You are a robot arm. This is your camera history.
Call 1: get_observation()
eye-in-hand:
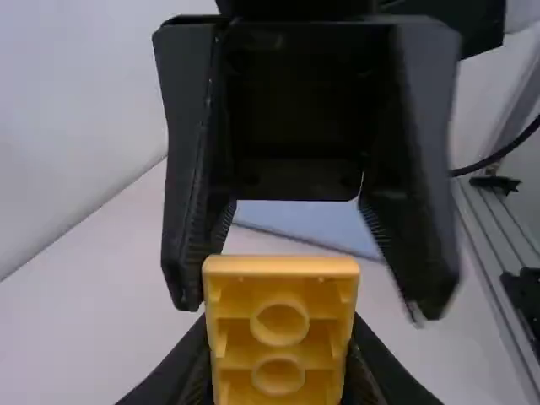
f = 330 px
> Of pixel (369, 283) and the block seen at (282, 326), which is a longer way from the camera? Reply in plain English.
Pixel (369, 283).
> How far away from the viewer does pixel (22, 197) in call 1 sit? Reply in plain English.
17.7 inches, roughly.
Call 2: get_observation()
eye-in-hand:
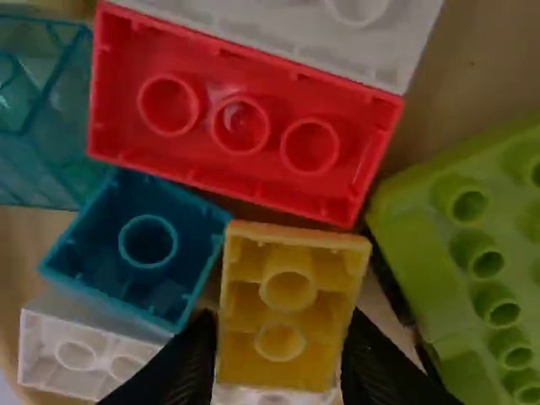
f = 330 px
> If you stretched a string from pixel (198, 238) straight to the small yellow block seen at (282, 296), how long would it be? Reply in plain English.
The distance is about 1.1 inches.
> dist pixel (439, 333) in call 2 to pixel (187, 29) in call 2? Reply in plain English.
That's roughly 3.5 inches.
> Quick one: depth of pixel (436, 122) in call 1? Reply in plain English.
3.0 inches.
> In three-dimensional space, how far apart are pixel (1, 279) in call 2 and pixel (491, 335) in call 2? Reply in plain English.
Close to 5.6 inches.
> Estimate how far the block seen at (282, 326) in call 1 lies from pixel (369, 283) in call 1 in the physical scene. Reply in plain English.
About 19.0 inches apart.
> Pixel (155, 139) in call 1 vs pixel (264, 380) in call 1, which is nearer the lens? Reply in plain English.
Pixel (264, 380) in call 1, I think.
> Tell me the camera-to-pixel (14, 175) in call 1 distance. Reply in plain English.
Somewhere near 17.0 inches.
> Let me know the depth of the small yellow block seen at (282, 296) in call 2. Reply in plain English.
It's 3.2 inches away.
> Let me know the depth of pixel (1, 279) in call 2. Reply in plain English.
The camera is 3.9 inches from pixel (1, 279) in call 2.
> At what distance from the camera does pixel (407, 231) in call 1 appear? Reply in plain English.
Its depth is about 2.9 inches.
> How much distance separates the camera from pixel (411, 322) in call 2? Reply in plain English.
About 3.3 inches.
